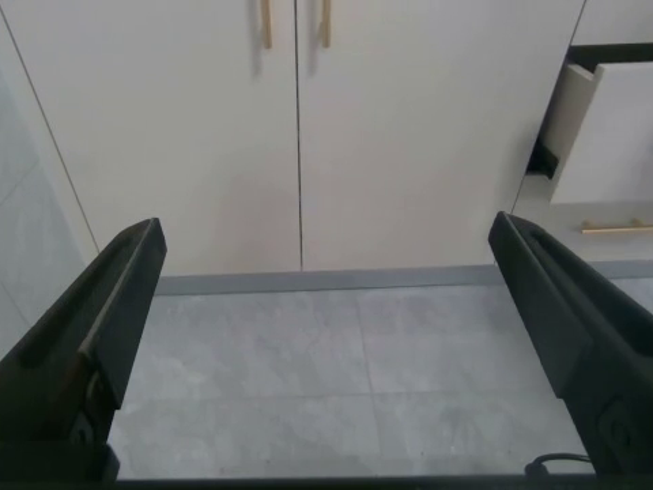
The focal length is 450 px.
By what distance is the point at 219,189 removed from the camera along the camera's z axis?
2.521 ft

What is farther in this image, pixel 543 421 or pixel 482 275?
pixel 482 275

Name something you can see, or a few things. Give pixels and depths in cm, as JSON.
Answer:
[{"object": "cabinet doors", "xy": [298, 123], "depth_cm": 70.7}]

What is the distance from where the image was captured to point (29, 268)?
64.1cm

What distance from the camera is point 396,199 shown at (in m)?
0.825

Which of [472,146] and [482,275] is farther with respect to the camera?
[482,275]

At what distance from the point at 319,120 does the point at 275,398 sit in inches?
19.41

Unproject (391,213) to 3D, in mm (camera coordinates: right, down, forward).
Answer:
(119, -59, 845)

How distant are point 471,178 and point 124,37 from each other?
0.603 m

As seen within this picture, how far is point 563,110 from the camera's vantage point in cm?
72.0

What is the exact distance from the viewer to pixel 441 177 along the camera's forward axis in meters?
0.803

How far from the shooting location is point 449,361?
2.902ft

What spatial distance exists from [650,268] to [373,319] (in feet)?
2.204

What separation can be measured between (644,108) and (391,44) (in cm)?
38.4

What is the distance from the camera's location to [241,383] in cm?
81.7

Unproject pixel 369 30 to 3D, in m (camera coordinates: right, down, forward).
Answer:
(0.058, -0.300, 0.627)

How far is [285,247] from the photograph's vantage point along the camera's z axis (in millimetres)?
875
